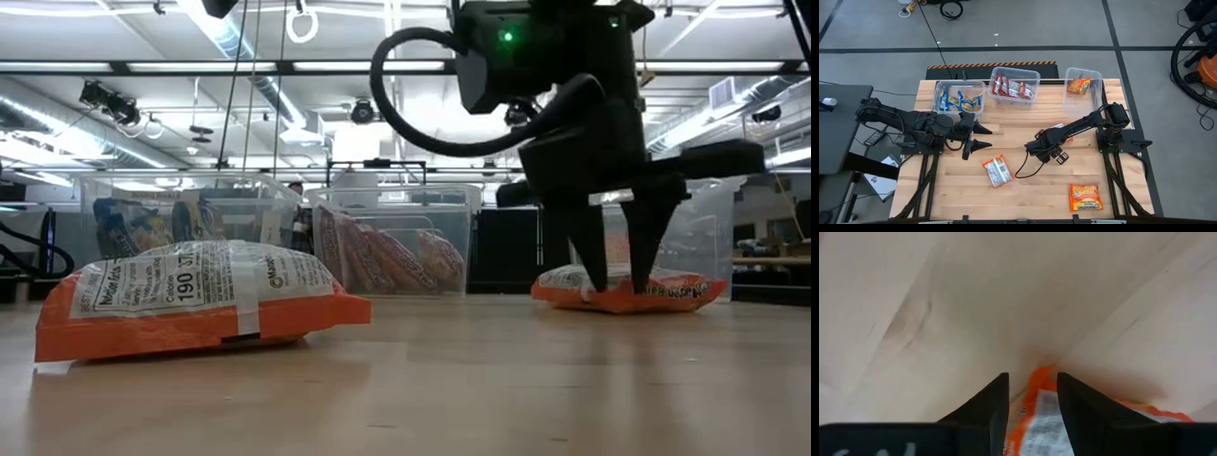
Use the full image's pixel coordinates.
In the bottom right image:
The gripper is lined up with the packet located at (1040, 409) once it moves 0.00 m right and 0.02 m down.
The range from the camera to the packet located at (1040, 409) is 0.12 m.
